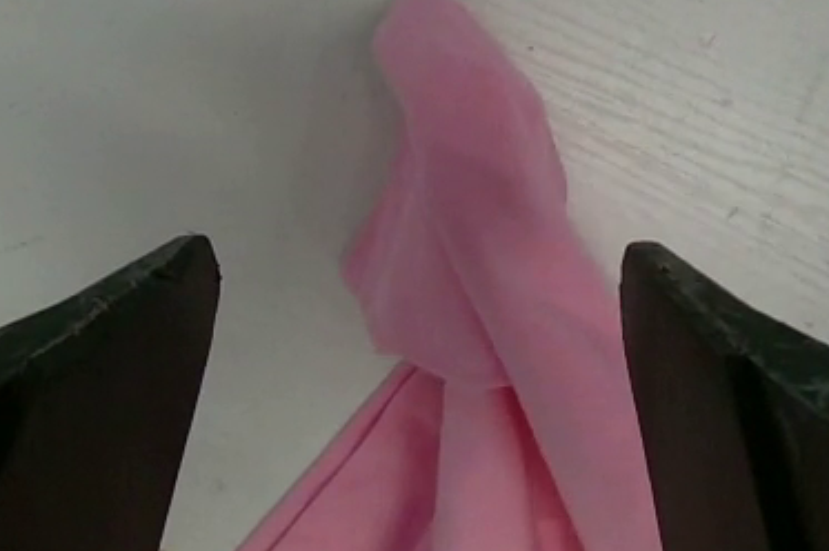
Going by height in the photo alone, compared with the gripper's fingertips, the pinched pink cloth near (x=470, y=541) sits lower.
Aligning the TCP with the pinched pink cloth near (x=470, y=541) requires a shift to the right.
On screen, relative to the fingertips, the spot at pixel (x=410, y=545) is lower.
